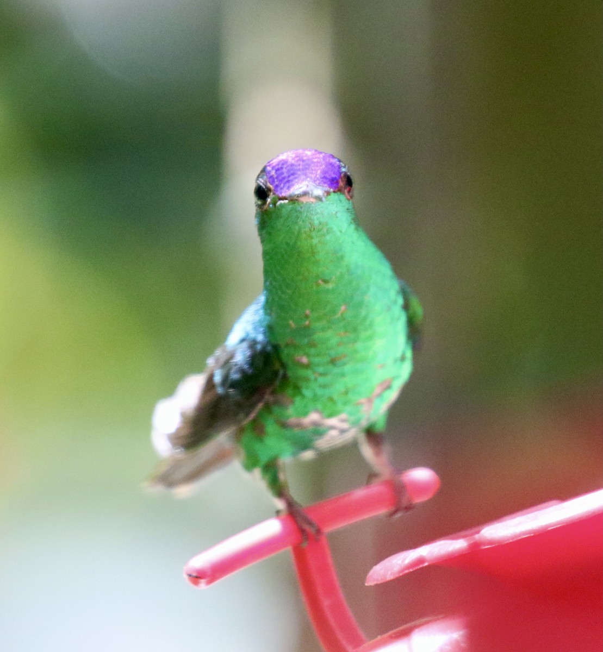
The distance from point (198, 132) to the hummingbird seen at (298, 345) is 65 millimetres.
Weighing the hummingbird against point (105, 334) for camera distance, the nearer is the hummingbird.
Point (198, 132) lies at roughly 175 millimetres from the camera.
The distance from the camera to point (238, 239) is 179 millimetres.
